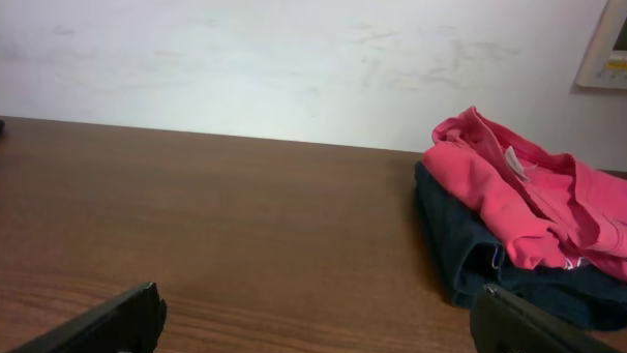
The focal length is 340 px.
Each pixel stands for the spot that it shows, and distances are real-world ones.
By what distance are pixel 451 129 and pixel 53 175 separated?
1.888ft

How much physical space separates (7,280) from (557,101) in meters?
0.768

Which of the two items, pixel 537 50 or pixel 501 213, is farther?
pixel 537 50

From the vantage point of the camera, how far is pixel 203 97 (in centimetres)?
62.5

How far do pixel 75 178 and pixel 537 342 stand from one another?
0.579 metres

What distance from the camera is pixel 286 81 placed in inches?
23.28

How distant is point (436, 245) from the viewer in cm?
36.3

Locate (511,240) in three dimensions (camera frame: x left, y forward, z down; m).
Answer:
(-0.170, 0.285, 0.055)

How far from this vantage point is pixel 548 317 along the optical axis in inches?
2.77

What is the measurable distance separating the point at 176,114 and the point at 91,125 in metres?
0.186

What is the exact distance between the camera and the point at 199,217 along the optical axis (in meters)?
0.419

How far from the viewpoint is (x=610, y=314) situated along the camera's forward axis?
0.280 meters

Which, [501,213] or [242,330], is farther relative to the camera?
[501,213]

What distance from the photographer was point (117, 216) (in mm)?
414

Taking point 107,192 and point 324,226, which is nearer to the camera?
point 324,226

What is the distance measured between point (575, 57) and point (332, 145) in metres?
0.412

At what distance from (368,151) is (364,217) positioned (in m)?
0.211

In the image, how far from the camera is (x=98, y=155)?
55.7cm

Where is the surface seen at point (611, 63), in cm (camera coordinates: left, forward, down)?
(-46.1, 51.0, -17.4)

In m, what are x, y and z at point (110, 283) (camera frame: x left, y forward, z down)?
(0.196, 0.323, 0.103)

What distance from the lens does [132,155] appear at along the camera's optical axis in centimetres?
56.1

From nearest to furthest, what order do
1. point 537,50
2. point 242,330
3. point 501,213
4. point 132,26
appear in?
point 242,330 < point 501,213 < point 537,50 < point 132,26

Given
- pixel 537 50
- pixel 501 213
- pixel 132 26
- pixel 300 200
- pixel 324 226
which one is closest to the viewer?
pixel 501 213
